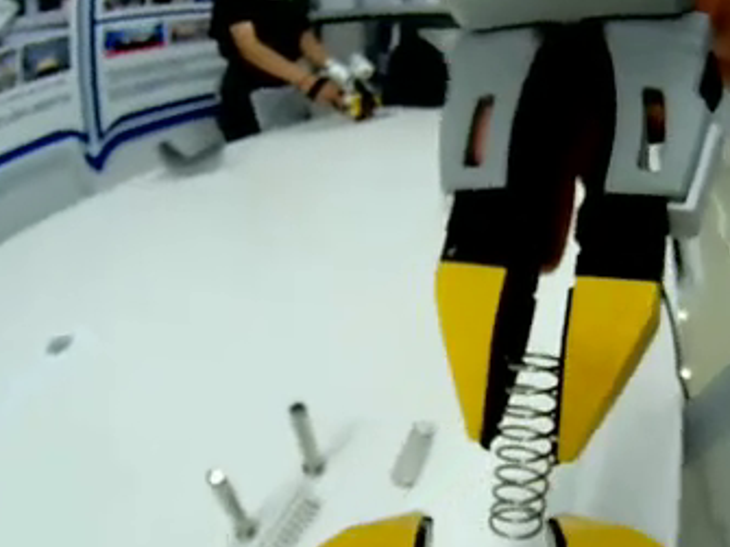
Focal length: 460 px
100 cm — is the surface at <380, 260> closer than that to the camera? yes
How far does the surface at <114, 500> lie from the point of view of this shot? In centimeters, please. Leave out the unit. 26.8
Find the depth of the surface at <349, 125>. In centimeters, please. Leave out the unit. 147.0
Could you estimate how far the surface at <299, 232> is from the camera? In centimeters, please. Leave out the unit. 66.4
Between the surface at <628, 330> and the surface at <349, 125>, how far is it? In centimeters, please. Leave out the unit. 147.2
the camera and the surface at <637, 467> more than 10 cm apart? yes
